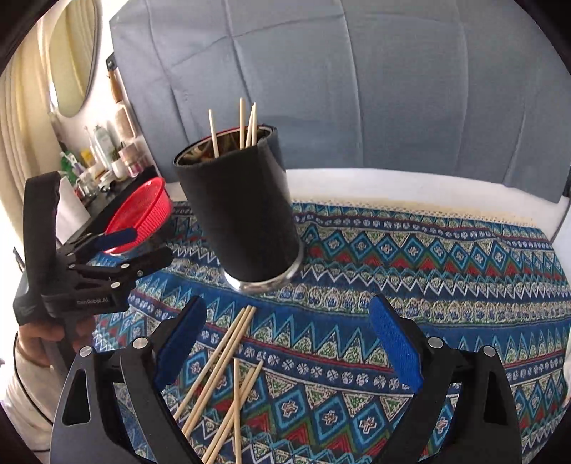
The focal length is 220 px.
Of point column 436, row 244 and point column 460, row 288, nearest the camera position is point column 460, row 288.
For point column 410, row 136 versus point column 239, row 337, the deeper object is point column 410, row 136.
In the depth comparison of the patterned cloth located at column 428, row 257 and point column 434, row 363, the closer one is point column 434, row 363.
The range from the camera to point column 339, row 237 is 0.30 metres.
